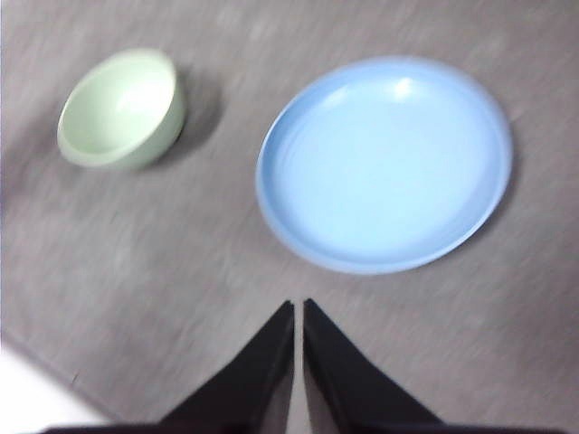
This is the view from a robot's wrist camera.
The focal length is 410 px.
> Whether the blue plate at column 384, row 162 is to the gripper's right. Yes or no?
Yes.
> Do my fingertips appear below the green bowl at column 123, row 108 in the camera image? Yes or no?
Yes.
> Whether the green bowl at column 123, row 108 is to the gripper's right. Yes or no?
No.
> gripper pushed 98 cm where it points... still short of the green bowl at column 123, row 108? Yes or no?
No.
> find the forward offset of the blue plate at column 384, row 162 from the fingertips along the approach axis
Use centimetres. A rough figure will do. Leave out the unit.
24
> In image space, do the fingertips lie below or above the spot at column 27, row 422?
Above.
